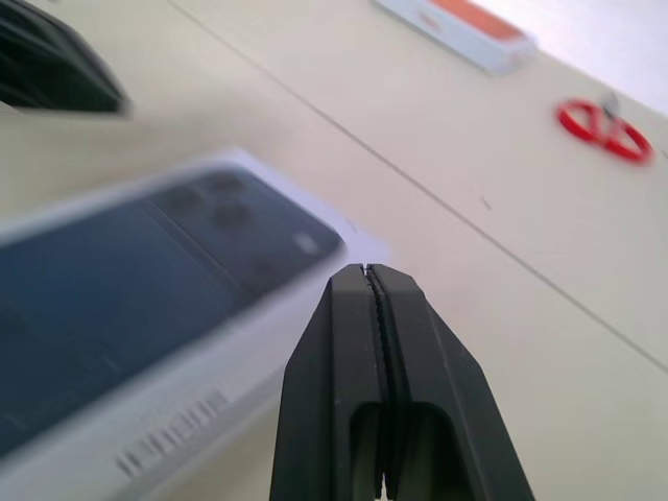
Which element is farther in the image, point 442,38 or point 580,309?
point 442,38

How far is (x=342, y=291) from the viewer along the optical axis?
0.255ft

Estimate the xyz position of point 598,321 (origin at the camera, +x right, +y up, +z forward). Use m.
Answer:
(0.150, -0.040, 0.226)

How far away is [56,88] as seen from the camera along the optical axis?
0.15 m

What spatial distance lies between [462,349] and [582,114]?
435 millimetres

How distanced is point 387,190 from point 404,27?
29.9cm

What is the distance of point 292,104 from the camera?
0.987 ft

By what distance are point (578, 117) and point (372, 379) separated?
1.441ft

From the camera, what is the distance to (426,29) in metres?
0.47

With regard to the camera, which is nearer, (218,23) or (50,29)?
(50,29)

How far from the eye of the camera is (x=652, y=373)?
0.21 m

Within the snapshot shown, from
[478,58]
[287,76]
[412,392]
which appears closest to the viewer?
[412,392]

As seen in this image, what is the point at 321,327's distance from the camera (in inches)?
2.81

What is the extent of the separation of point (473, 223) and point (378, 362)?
0.694 feet

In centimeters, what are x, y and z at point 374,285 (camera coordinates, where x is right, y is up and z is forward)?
(0.9, -0.7, 8.1)

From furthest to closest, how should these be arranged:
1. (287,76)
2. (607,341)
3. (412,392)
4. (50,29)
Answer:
(287,76) > (607,341) > (50,29) > (412,392)

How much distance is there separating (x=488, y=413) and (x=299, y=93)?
29.7 cm

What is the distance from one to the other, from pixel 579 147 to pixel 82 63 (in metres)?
0.38

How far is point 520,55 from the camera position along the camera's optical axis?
1.524 ft

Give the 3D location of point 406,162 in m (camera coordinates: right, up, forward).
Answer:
(0.054, 0.061, 0.285)

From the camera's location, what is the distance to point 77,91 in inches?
5.82

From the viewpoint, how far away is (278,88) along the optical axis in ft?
1.02

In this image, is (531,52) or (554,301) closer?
(554,301)
